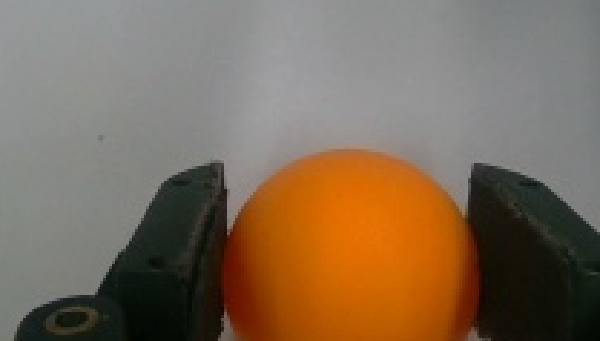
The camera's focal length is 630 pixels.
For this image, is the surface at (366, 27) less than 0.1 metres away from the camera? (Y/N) N.
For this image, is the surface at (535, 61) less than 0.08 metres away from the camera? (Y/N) N.
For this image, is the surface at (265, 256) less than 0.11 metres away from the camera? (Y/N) Y.
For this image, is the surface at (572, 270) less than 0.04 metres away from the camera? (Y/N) N.
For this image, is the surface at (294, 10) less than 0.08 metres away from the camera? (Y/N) N.
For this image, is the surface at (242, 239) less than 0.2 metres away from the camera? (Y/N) Y.
